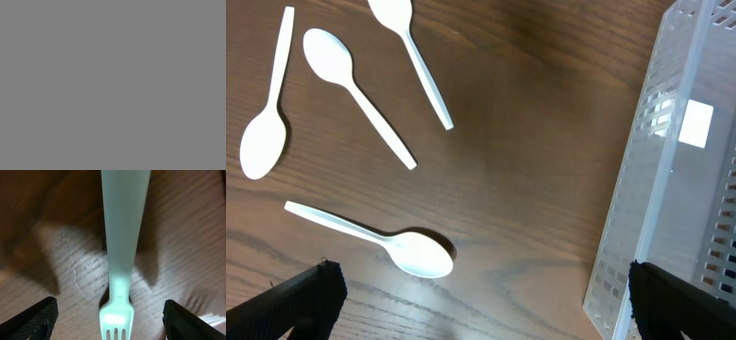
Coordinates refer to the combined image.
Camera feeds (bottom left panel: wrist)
Measure the spot at (x=196, y=267) to the spot at (x=194, y=213), straight line. Report lengths in mm. Answer: Around 38 mm.
Taking depth into account, what's the distance between the spot at (x=166, y=184) and the spot at (x=16, y=309) in mm? Answer: Around 124 mm.
How far away from the viewer does the spot at (x=16, y=309) sit in mm? Answer: Around 107 mm.
